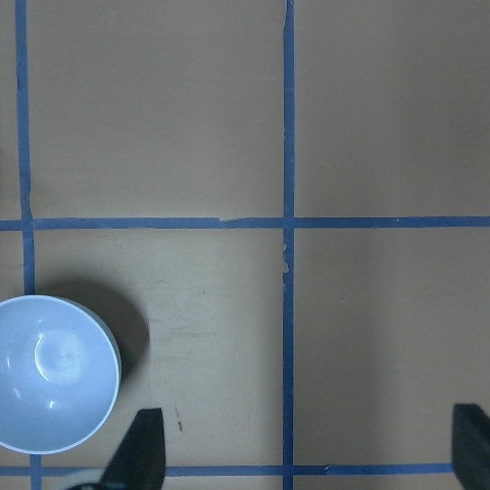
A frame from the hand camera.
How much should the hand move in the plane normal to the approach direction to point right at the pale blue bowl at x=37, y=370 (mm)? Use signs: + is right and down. [-229, 88]
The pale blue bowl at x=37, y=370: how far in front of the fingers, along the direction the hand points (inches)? 10.6
